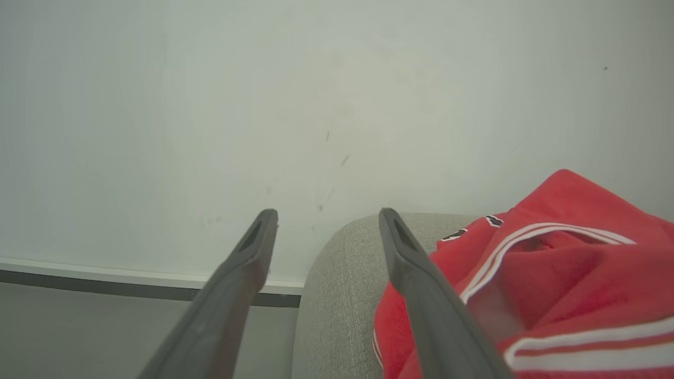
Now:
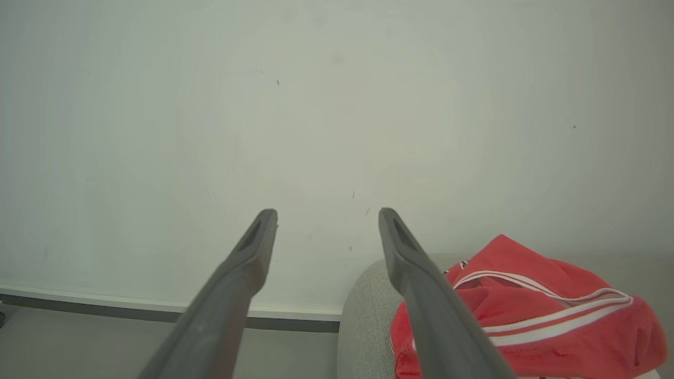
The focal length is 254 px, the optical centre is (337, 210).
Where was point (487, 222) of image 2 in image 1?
[487, 183]
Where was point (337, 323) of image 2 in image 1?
[297, 297]
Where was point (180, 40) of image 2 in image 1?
out of view
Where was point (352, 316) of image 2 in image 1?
[315, 292]
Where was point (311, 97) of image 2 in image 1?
out of view
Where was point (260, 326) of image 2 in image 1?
hidden
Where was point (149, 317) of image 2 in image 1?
[60, 286]
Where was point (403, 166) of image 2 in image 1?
[395, 97]
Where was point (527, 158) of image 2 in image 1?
[546, 103]
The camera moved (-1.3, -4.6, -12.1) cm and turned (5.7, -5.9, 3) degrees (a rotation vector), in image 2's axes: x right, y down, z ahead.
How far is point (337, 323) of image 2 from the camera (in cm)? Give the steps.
In image 1: (297, 297)
Lens distortion: small
Without the rotation = (297, 297) rotated by (-5.7, 5.9, -3) degrees = (328, 327)
Shift in x = 328 − 337 = -9 px, too small to triangulate
Estimated depth ≈ 62.9 cm
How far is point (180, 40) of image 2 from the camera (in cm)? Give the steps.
In image 1: out of view, so can't triangulate
Estimated depth ≈ 41.4 cm
